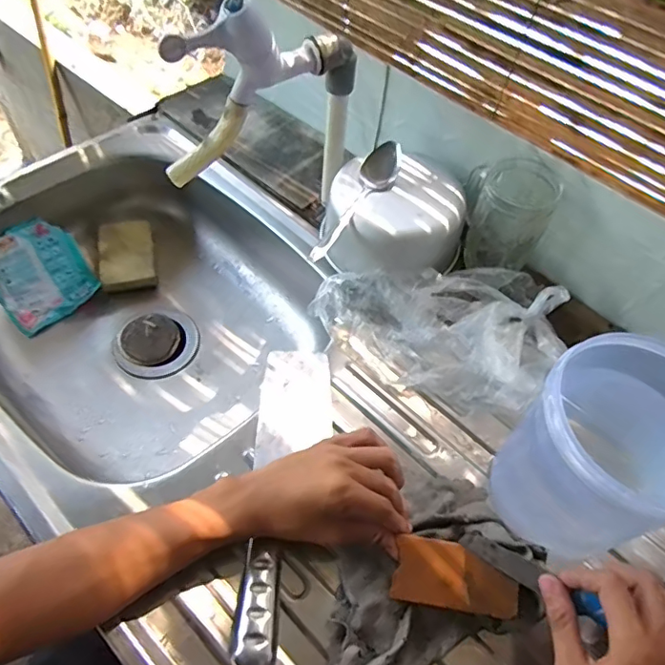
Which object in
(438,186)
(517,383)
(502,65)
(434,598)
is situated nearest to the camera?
(434,598)

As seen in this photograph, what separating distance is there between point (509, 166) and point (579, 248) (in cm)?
11.6

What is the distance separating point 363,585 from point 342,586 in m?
0.019

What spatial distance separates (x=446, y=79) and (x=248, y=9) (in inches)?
16.24

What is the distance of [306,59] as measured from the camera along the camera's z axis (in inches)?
18.92

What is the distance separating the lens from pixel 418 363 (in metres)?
0.545

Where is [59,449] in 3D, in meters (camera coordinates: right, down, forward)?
(-0.295, 0.127, 0.580)

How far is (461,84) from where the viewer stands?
728mm

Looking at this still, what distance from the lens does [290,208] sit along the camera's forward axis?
677 millimetres

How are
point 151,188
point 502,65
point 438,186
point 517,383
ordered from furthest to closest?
1. point 151,188
2. point 502,65
3. point 438,186
4. point 517,383

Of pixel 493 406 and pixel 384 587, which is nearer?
pixel 384 587

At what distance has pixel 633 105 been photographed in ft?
1.921

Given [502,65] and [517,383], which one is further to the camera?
[502,65]

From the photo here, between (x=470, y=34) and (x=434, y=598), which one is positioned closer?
(x=434, y=598)

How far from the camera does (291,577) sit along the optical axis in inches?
17.62

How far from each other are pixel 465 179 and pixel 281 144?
0.921ft

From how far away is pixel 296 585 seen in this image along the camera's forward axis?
443mm

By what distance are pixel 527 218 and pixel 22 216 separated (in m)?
0.604

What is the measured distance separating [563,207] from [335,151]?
0.253 m

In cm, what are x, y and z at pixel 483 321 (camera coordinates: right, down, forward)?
(15.1, -1.2, 53.2)

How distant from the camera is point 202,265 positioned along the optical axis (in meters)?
0.771

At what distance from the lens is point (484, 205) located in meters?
0.542

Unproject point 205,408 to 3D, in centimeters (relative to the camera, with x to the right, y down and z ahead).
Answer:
(-15.3, 9.2, 64.6)
